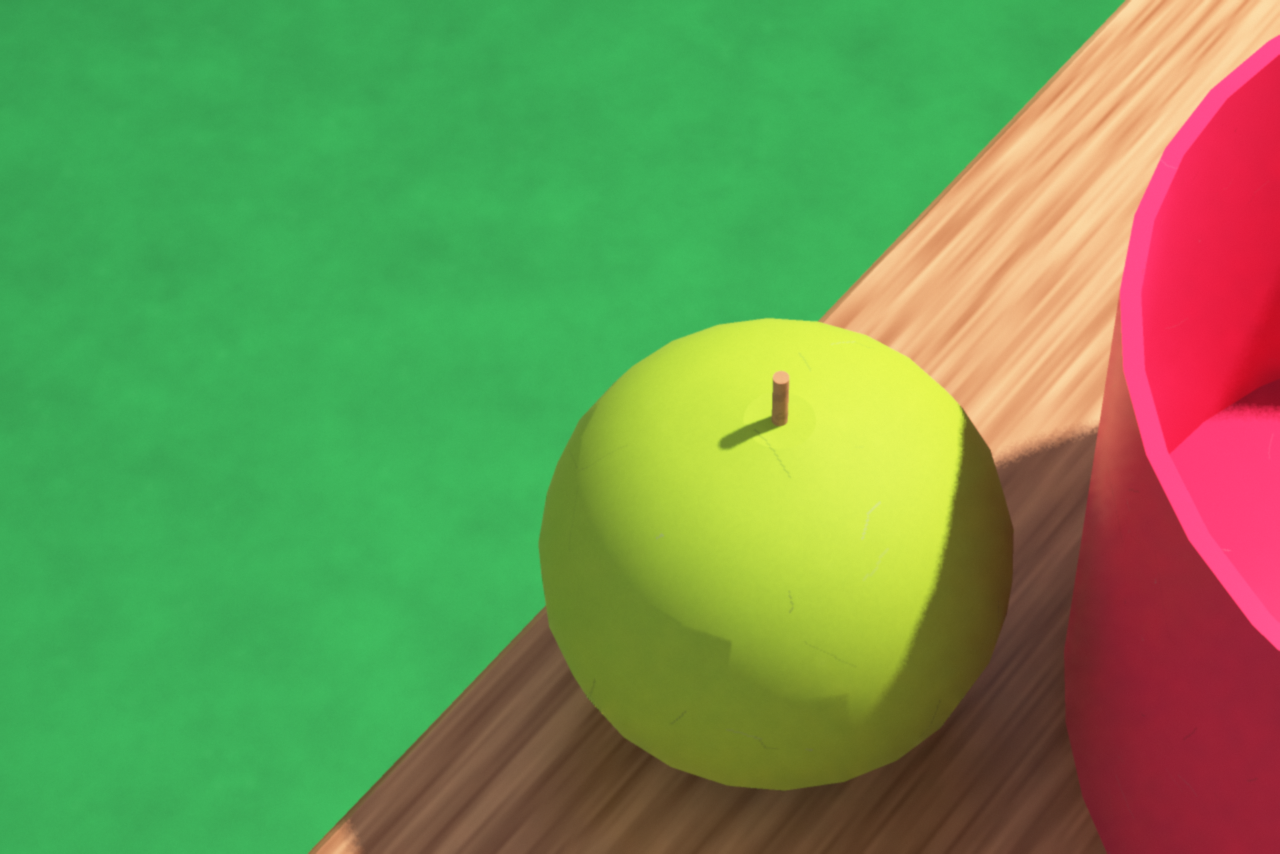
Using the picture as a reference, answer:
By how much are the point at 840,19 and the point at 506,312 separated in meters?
0.310

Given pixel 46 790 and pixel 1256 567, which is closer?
pixel 1256 567

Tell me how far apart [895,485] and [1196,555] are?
0.056m

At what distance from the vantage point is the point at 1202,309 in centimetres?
42.1

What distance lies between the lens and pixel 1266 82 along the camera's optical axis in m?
0.386

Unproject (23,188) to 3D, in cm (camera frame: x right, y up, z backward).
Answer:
(-36.7, 14.2, -147.9)

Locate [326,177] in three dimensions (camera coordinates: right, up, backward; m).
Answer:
(-0.187, 0.149, -1.478)

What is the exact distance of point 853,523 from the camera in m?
0.366

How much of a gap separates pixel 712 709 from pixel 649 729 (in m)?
0.015

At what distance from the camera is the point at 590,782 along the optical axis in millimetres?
416

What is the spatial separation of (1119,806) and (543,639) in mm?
104

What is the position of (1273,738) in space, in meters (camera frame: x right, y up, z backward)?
(0.084, -0.041, -0.330)

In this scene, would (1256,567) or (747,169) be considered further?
(747,169)

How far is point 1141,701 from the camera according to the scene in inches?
14.43

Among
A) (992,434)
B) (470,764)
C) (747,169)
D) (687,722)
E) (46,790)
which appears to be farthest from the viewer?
(747,169)

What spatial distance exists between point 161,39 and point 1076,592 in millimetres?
1234

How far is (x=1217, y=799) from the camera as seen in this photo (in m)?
0.353

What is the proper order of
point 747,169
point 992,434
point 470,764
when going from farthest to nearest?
point 747,169 > point 992,434 > point 470,764

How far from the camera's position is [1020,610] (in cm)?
43.5

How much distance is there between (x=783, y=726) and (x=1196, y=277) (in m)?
0.106

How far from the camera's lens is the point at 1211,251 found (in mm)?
409

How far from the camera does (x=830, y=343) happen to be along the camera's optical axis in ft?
1.273
